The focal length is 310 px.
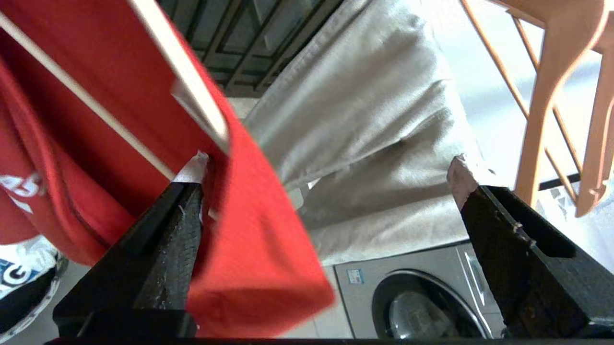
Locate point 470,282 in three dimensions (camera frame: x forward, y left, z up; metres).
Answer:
(0.952, -0.507, -0.333)

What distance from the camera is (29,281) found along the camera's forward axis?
726mm

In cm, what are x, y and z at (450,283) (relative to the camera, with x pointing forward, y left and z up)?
(99.0, -46.3, -34.7)

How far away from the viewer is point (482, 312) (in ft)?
3.06

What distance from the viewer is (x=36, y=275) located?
0.73 metres

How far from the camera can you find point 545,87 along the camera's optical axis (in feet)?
0.91

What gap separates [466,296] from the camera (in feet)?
3.16

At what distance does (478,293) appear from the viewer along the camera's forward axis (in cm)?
93.8

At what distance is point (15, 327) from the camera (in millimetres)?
703

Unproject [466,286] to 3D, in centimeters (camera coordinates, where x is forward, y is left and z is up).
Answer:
(95.9, -49.8, -34.5)

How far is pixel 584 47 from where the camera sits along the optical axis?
0.25 metres

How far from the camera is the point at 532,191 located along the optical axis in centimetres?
28.8

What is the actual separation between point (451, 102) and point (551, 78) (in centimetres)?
9.3
